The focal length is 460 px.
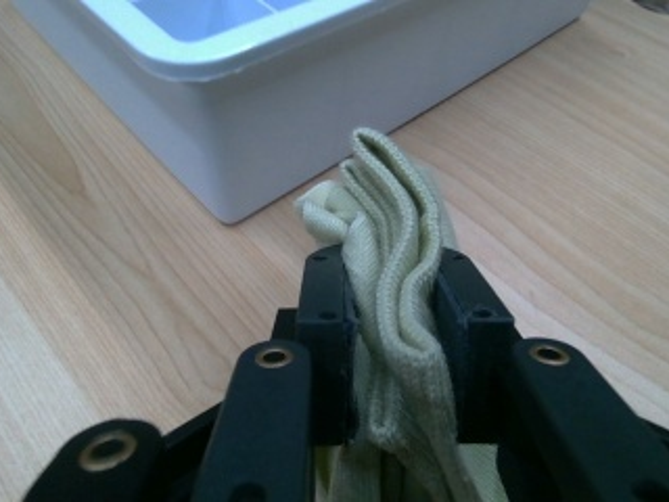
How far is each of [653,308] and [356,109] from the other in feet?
0.463

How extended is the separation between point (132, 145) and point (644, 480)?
0.212 m

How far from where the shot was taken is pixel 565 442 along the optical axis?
4.9cm

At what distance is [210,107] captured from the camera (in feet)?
0.436

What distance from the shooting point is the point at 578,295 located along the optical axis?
17.3 centimetres

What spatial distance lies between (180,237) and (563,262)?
153mm

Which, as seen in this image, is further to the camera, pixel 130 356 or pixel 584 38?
pixel 584 38

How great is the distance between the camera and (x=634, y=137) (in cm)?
23.1

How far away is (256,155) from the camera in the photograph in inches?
6.38

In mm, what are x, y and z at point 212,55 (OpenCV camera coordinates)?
(-32, -51, 120)

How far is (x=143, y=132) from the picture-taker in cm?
19.2

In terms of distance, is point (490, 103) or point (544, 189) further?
point (490, 103)

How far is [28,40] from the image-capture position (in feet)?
0.802

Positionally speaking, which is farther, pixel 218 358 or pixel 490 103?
pixel 490 103

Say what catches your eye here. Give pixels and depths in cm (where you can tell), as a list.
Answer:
- sock (394, 262)
- tray wall (341, 101): 17.6 cm

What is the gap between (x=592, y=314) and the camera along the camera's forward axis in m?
0.169

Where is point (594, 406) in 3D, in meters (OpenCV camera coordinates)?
(0.032, 0.019, 0.054)

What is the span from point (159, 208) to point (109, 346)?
0.194 feet
